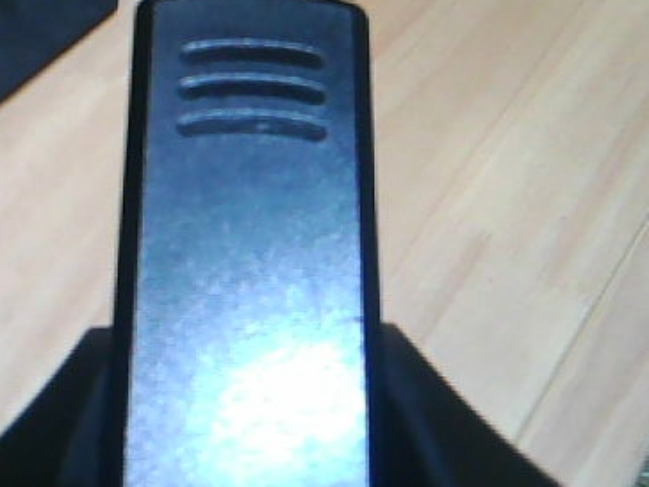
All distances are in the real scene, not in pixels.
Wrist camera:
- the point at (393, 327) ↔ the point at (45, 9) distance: 35.8cm.
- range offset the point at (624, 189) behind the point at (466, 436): 33.4cm.
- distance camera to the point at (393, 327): 11.7cm.
